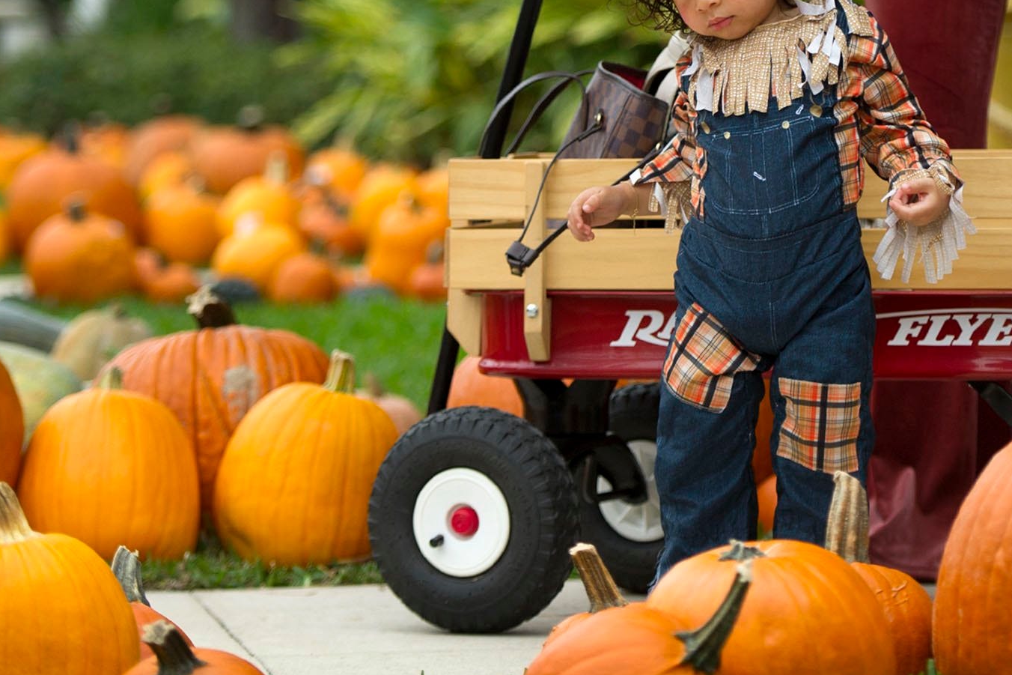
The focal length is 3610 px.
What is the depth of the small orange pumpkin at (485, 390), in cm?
802.3
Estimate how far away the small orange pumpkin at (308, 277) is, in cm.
1418.0
